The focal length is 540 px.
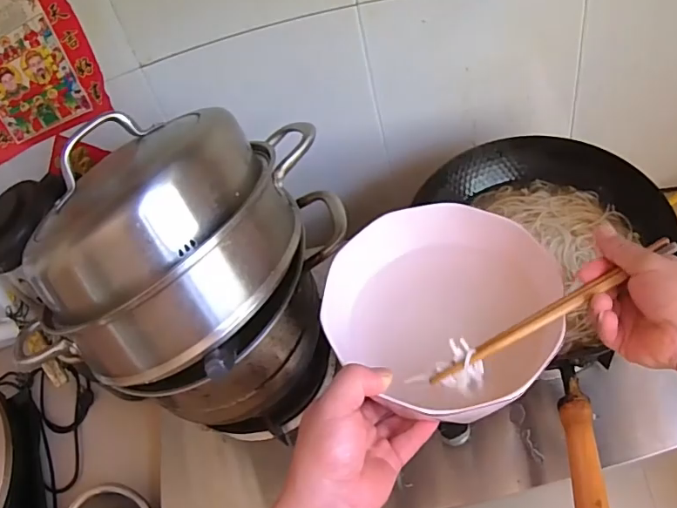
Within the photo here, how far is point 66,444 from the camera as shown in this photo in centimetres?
86.5

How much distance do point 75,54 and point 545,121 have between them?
0.699 metres

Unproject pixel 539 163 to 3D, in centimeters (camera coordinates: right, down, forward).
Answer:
(26.4, -12.6, 67.6)

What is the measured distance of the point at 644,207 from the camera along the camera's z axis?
560mm

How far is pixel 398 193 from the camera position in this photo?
863 millimetres

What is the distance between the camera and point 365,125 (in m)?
0.765

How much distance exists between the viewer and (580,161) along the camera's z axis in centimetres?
63.9

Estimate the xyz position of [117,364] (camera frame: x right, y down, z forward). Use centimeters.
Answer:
(-21.4, 9.5, 47.1)

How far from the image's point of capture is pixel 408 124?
0.769m

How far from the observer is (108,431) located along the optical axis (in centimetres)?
87.9

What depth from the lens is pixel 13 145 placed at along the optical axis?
745 millimetres

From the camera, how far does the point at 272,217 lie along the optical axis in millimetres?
497

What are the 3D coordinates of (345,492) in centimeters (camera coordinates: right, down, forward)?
(-0.1, 16.3, 34.6)
